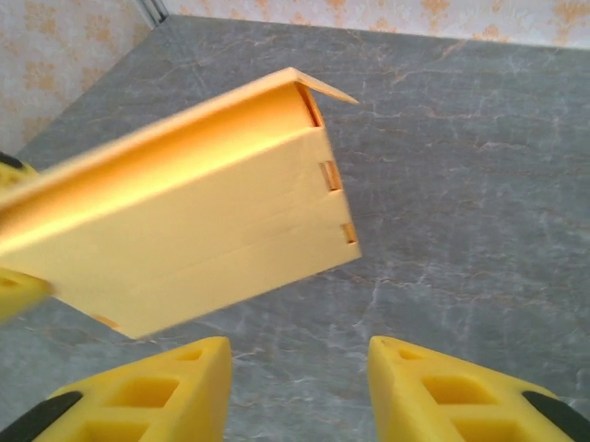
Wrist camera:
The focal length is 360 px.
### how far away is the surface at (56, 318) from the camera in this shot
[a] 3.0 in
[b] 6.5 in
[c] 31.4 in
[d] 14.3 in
[d] 14.3 in

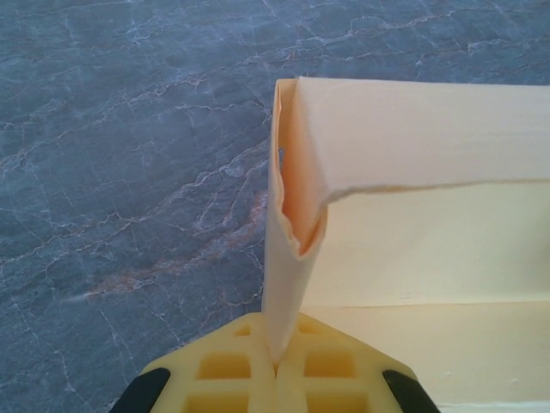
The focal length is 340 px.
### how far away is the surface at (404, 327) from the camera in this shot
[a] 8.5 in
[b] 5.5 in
[b] 5.5 in

